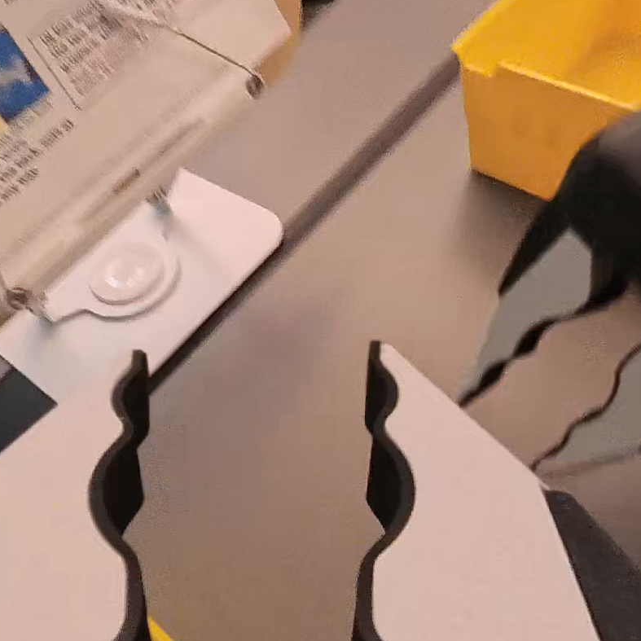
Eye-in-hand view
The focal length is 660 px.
- Which is farther out, point [360, 245] or point [351, 420]?
- Point [360, 245].
- What is the depth value of point [262, 177]?
- 58.0 cm.
- Point [234, 414] is how far from point [351, 420]?
- 8.0 cm.
- Let me know the depth of point [586, 498].
- 37.3 cm.
- I need to know: is point [234, 414] nearer the camera than point [456, 126] is? Yes or no?
- Yes.
